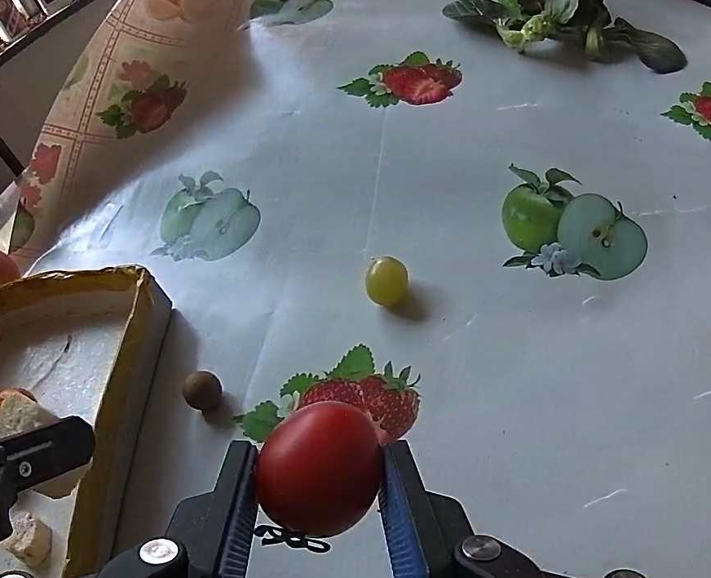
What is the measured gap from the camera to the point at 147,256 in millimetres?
358

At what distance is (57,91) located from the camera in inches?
43.91

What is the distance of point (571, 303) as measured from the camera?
0.833 ft

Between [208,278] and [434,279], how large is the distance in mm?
151

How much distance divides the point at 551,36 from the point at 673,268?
0.821 ft

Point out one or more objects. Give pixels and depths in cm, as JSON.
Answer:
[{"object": "red tomato", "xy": [319, 469], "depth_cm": 9.9}, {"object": "tray", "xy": [139, 335], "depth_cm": 27.3}]

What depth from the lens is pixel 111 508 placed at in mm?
219

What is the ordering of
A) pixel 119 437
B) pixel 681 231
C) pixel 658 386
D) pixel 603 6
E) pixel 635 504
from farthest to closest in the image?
pixel 603 6 → pixel 681 231 → pixel 119 437 → pixel 658 386 → pixel 635 504

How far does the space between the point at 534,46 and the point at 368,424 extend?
39.2 cm

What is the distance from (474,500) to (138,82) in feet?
1.559

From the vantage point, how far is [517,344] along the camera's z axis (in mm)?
248

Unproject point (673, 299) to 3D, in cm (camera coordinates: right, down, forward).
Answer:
(17.7, 0.2, 23.7)

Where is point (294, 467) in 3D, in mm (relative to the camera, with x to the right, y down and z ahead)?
(-12, 37, 100)

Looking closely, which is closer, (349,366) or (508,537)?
(508,537)

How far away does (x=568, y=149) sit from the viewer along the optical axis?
1.017 ft

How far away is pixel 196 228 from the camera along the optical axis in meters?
0.358

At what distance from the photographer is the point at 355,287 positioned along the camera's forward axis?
29.3 cm

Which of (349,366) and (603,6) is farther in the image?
(603,6)
